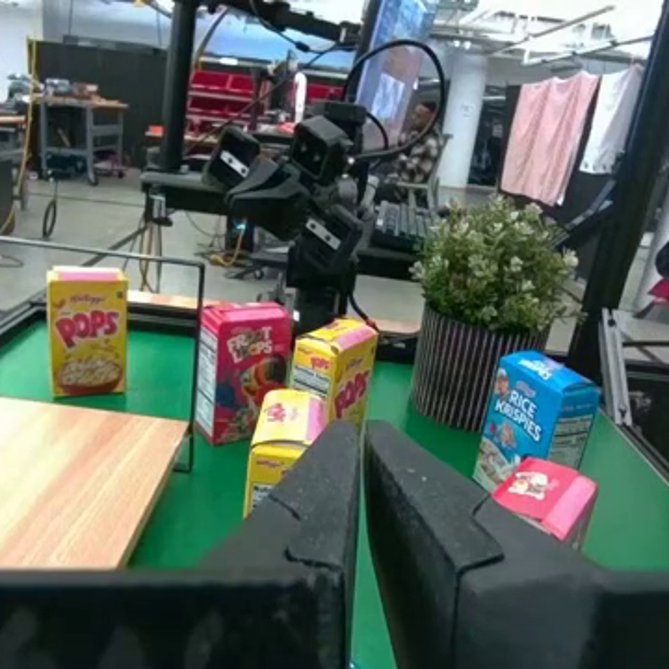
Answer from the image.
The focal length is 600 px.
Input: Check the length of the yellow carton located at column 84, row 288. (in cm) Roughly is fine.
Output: 13 centimeters
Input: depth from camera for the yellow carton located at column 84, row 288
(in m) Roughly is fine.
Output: 0.58 meters
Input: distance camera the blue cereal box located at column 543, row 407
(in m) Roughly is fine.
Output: 0.46 meters
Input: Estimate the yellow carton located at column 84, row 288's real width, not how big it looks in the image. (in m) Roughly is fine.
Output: 0.07 meters
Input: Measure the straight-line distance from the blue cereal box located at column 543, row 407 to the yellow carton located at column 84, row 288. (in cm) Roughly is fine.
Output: 42 centimeters
